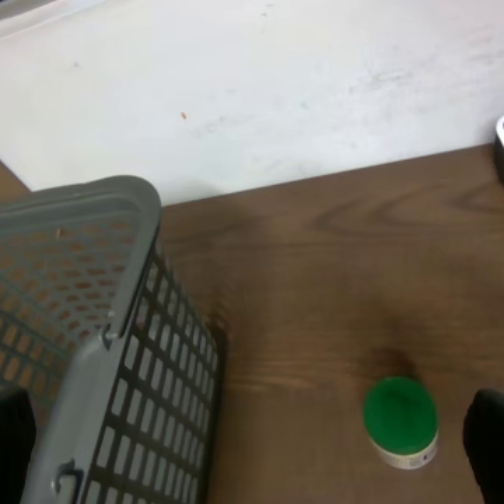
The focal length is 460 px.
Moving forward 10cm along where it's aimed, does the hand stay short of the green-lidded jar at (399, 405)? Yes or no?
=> yes
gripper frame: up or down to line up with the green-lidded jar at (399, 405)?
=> down
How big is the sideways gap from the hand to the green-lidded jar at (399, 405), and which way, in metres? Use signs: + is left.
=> -0.142
